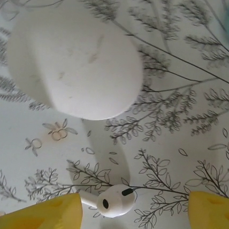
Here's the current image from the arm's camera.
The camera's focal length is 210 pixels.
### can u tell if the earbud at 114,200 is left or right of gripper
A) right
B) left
B

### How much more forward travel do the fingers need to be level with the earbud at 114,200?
7 millimeters.

